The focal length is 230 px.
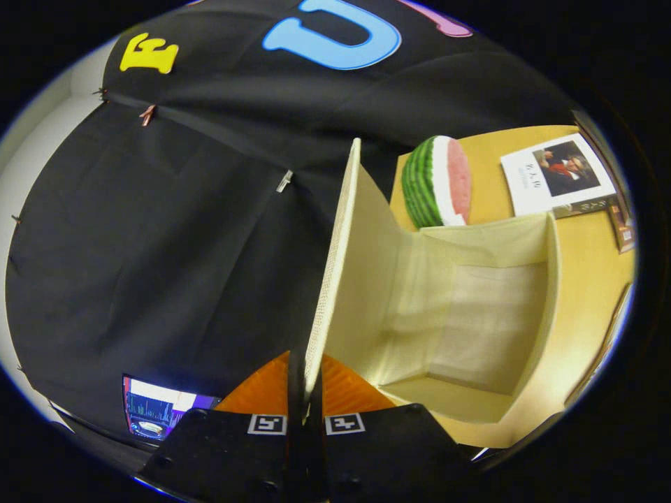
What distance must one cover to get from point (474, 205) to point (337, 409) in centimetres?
55.7

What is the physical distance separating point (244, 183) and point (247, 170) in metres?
0.073

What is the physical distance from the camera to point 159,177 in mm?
647

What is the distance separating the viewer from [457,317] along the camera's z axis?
0.389 m

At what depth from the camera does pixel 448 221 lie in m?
0.423

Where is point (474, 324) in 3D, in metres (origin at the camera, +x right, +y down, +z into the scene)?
(0.269, 0.152, 0.358)

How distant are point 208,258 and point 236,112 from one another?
67.2cm

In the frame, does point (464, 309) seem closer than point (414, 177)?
Yes

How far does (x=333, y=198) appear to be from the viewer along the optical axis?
42.50 inches

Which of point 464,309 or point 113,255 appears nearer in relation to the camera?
point 464,309

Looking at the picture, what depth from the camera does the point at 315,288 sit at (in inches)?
41.60

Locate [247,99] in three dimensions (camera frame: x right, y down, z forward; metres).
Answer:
(-0.292, -0.643, 0.610)

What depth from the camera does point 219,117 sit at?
0.687m

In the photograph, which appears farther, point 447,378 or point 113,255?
point 113,255

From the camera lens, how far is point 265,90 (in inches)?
22.51

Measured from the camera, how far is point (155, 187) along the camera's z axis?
64.0cm

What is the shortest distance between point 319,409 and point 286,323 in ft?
3.088

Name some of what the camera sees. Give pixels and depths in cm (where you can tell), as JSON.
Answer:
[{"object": "watermelon slice", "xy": [436, 181], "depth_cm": 42.5}, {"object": "storage box", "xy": [542, 314]}]
